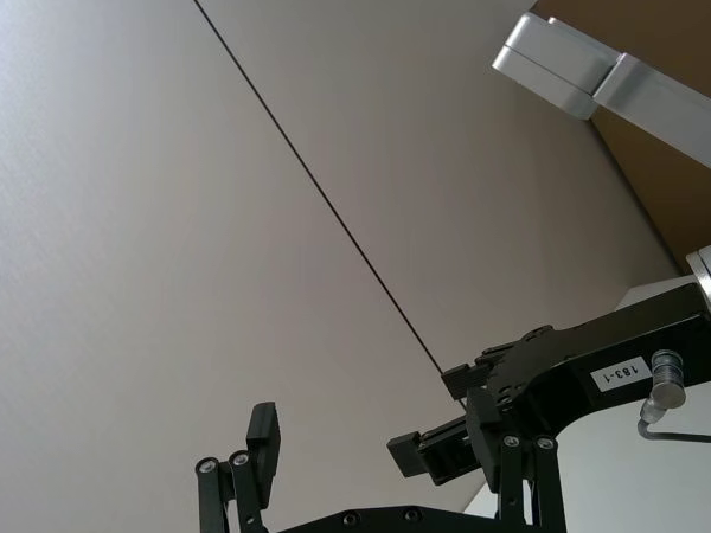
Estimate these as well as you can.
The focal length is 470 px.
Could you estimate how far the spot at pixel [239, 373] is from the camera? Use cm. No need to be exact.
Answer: 47 cm
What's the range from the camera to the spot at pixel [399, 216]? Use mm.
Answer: 609 mm
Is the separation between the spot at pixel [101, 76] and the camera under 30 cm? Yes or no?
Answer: No
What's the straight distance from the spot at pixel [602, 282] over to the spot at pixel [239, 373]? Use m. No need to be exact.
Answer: 0.60 m
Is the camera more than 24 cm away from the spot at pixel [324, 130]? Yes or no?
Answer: Yes
